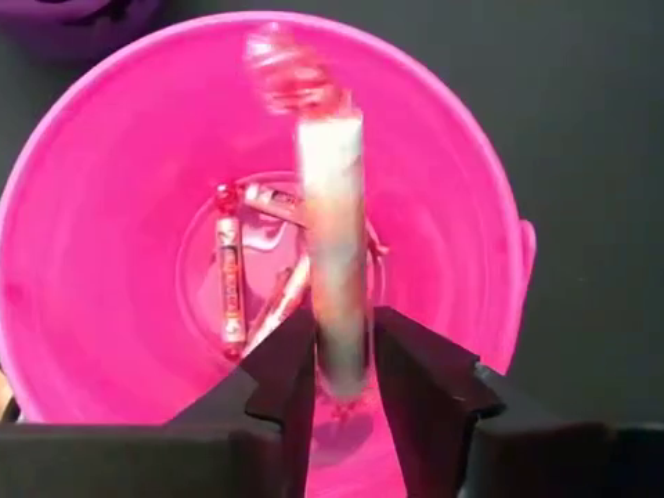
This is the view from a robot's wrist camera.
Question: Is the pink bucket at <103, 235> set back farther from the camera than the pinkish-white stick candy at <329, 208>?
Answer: Yes.

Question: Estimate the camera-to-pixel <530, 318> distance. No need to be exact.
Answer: About 0.24 meters.

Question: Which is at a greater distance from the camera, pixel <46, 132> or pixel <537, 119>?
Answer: Pixel <537, 119>.

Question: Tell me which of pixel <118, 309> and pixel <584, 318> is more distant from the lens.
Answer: Pixel <584, 318>.

